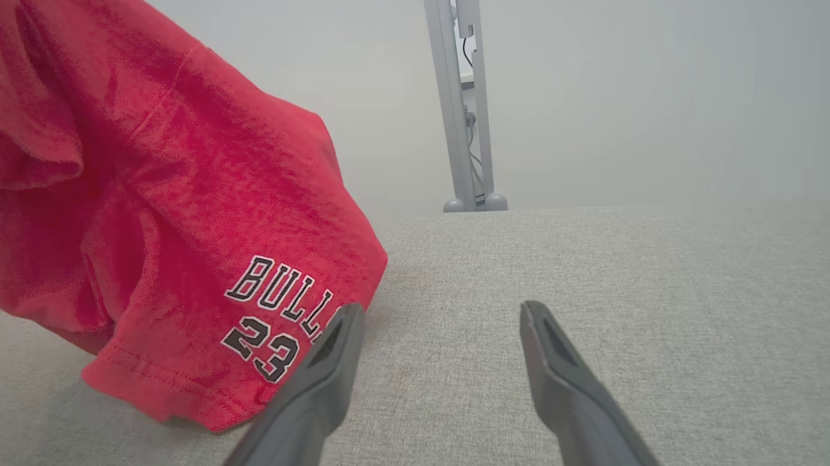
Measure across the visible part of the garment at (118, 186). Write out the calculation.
Physical span: about 14.7 cm
Edges: (30, 318), (210, 50)
Span in pixels = sqrt((210 - 30)^2 + (318 - 50)^2) = 323 px
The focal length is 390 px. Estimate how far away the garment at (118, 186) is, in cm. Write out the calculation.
Depth = focal length * physical span / span in pixels = 390 * 14.7 / 323 = 17.7 cm
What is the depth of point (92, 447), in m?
0.209
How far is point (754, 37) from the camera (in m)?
0.503
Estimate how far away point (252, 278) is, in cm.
19.3
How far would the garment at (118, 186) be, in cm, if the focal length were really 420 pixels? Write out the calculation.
Depth = focal length * physical span / span in pixels = 420 * 14.7 / 323 = 19.1 cm
